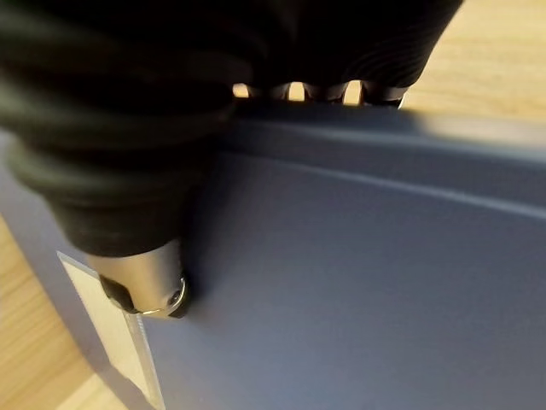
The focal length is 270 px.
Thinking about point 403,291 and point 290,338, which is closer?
point 403,291

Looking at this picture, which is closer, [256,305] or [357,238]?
[357,238]

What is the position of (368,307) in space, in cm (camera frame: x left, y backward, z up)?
(-2.8, -7.0, -2.3)

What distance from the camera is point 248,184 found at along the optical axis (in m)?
0.070

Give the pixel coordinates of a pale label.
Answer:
[112, 341]

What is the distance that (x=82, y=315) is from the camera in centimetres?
17.9

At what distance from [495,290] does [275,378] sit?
0.254ft

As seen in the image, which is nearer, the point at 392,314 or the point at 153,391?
the point at 392,314

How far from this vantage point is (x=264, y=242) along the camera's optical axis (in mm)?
77

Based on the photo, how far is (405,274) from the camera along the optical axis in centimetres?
6.2

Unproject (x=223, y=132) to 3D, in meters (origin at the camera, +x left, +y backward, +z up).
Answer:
(0.009, -0.066, 0.021)

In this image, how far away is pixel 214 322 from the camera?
0.104 meters

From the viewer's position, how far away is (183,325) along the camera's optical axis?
0.115 m

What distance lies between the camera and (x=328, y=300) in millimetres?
75

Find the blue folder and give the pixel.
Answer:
[341,290]

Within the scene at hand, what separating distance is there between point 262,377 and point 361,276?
0.212ft

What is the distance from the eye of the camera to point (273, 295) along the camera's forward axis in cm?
8.4

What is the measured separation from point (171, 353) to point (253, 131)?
0.117 metres

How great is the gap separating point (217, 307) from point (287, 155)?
64 mm
